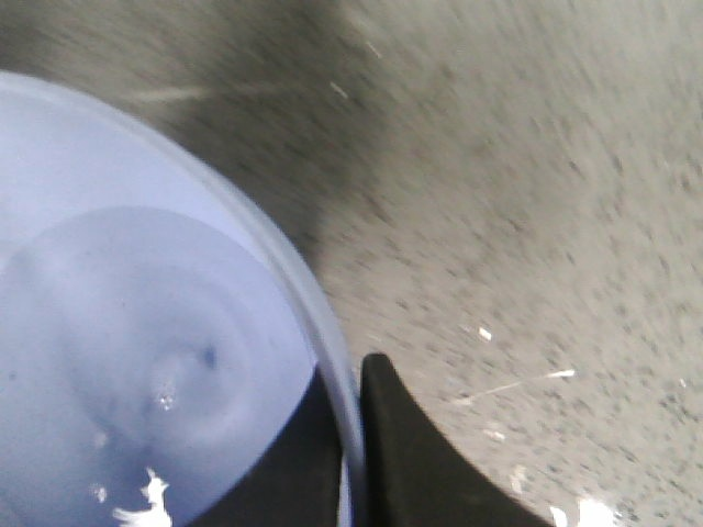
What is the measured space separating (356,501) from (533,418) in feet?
0.357

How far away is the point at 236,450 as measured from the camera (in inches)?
5.83

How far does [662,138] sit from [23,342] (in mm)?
201

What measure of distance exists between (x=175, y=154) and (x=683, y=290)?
16.6 cm

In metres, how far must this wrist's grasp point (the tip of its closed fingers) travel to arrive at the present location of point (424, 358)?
0.072

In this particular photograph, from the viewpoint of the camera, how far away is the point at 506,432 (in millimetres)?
183

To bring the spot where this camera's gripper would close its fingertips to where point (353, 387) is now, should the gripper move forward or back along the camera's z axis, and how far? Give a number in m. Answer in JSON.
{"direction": "back", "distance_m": 0.018}

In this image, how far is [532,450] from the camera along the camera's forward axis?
0.596ft

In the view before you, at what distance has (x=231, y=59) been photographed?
19.4cm

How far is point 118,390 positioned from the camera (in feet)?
0.495

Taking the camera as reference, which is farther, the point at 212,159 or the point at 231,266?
the point at 212,159

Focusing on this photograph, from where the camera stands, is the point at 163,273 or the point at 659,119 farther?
the point at 659,119

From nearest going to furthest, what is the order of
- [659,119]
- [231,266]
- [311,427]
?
[311,427] → [231,266] → [659,119]

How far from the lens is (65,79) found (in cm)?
20.4

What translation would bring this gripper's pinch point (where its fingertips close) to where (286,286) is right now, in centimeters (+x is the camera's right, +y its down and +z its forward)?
(-2.1, -2.2, 3.9)

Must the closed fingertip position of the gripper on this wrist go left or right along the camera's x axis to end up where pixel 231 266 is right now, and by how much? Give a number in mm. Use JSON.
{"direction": "left", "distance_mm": 34}

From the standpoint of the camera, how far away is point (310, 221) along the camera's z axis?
188mm

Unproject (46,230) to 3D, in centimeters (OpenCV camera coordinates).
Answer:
(-8.0, -0.6, 14.1)

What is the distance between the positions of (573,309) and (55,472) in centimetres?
16.3

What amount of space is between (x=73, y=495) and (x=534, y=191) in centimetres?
16.5

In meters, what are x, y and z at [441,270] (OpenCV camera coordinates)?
(0.029, 0.006, 0.184)

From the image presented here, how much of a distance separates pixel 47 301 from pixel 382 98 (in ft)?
0.397

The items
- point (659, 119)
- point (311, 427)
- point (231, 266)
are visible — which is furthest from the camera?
point (659, 119)

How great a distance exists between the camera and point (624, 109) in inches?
6.98

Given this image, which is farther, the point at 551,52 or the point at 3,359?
the point at 551,52

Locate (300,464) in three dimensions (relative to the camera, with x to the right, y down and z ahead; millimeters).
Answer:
(-8, 29, 75)

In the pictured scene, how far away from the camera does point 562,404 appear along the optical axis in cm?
18.0
